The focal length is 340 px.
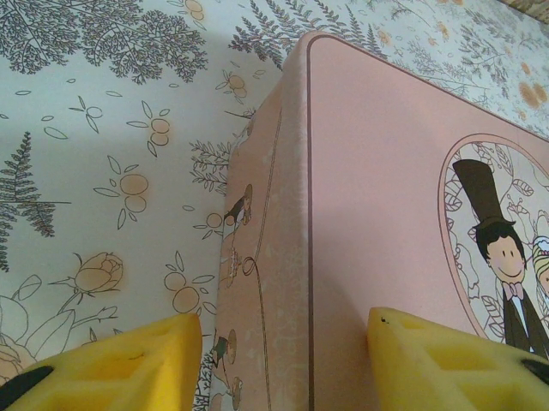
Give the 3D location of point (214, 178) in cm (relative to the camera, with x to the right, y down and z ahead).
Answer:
(-3.5, -1.5, 18.4)

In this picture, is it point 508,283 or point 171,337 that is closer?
point 171,337

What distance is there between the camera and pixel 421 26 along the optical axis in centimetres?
35.5

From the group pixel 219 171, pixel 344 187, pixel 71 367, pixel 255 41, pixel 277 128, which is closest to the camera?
pixel 71 367

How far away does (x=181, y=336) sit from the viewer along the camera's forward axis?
7.8 cm

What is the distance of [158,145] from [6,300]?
3.67 inches

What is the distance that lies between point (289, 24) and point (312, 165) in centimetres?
19.6

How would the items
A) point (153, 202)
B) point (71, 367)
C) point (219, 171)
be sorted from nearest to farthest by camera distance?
point (71, 367) → point (153, 202) → point (219, 171)

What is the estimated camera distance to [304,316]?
0.090 meters

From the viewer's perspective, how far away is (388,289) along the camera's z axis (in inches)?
4.07

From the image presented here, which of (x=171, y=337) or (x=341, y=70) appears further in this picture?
(x=341, y=70)

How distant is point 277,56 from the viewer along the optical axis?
0.781ft

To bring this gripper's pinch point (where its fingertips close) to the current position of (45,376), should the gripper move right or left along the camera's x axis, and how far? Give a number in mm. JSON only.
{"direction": "left", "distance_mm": 45}

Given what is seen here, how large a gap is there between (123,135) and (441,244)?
0.154 m

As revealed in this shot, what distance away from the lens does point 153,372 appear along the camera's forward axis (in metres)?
0.063

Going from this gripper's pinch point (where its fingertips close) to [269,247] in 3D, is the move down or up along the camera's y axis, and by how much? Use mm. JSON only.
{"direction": "up", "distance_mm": 20}

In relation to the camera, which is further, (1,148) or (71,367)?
(1,148)

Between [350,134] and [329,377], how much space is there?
0.078 m

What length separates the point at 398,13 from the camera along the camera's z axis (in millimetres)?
341

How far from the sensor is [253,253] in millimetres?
130

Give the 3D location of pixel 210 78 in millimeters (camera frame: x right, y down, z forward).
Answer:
(-41, -79, 205)

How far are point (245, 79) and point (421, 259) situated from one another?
0.527 ft

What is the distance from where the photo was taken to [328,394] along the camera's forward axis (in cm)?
8.4

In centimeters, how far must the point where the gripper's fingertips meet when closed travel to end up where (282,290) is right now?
1.2

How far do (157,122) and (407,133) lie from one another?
126 mm

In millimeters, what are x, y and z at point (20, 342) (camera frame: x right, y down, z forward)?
(-97, 52, 125)

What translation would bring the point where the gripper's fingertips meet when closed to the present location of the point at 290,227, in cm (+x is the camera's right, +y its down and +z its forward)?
(0.2, -2.8, 1.1)
